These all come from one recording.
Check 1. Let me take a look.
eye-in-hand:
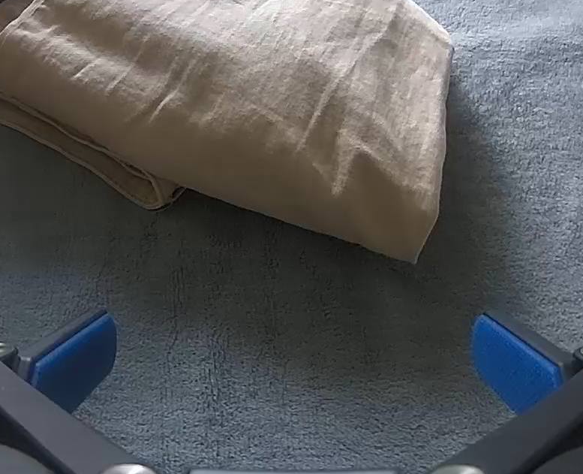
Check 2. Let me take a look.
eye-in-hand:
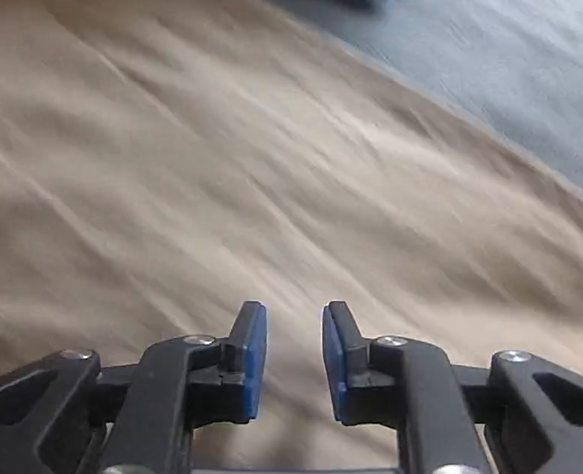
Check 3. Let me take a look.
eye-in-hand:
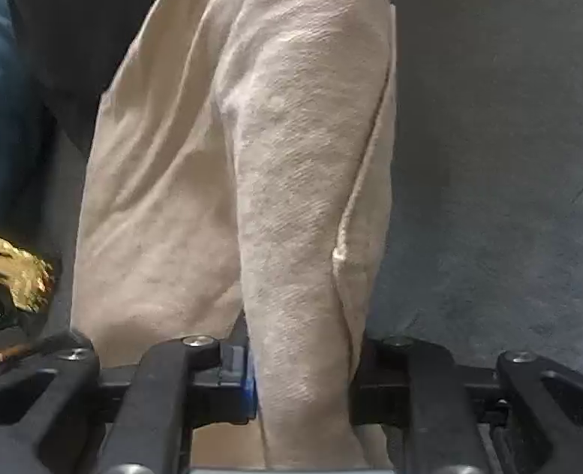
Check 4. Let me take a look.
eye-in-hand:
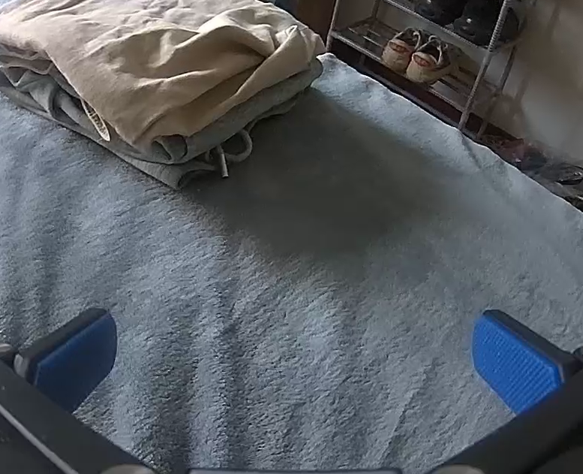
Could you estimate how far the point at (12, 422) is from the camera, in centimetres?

About 6.6 centimetres

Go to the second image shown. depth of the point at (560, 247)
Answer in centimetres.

About 21.3 centimetres

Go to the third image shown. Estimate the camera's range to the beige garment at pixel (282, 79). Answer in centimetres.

About 10.3 centimetres

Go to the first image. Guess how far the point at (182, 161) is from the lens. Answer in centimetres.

About 26.5 centimetres

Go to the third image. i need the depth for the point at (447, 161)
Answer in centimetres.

About 25.0 centimetres

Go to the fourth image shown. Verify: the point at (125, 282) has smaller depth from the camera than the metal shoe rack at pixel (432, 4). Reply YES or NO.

YES

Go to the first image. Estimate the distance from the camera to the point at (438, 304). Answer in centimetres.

About 25.5 centimetres

